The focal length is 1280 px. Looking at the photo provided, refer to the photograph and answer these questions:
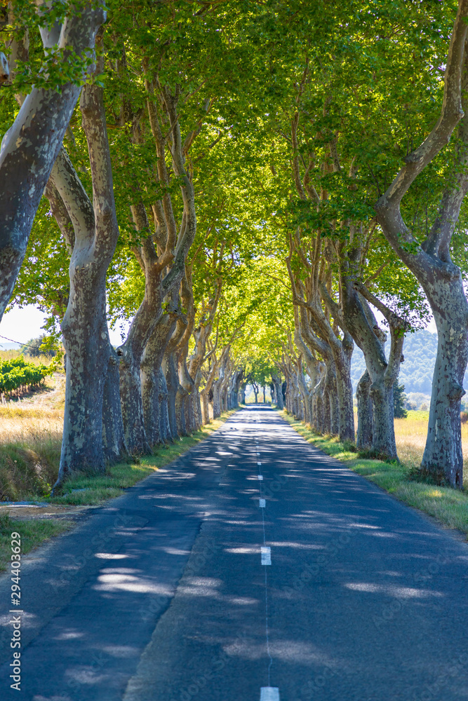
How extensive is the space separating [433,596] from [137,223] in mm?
26465

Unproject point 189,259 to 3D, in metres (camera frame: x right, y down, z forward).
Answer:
(-1.94, -4.01, 56.25)

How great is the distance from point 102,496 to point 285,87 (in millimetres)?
12796

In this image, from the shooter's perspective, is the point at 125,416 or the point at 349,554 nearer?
the point at 349,554

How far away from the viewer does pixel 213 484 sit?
96.6ft

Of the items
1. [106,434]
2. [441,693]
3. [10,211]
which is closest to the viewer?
[441,693]

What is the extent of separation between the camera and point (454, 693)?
8.09 m

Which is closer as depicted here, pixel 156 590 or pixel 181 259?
pixel 156 590

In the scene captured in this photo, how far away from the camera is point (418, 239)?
32.2 meters

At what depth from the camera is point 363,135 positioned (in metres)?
32.9

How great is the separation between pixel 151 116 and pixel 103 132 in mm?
8153

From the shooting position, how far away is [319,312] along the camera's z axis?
178ft

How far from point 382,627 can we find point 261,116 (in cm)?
3031

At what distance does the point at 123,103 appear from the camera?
34312mm

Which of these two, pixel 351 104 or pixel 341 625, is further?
pixel 351 104

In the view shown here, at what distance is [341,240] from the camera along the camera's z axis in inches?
1560

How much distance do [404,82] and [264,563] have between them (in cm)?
2033

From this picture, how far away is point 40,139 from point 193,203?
81.0ft

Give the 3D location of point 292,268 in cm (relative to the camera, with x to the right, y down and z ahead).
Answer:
(279, -391, 6144)

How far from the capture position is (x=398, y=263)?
123ft

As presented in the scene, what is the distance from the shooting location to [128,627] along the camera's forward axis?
10305 mm

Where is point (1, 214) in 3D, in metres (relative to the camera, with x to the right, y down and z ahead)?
(-2.67, -1.57, 14.76)

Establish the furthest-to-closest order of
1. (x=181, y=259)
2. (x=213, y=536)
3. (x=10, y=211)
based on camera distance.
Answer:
1. (x=181, y=259)
2. (x=213, y=536)
3. (x=10, y=211)
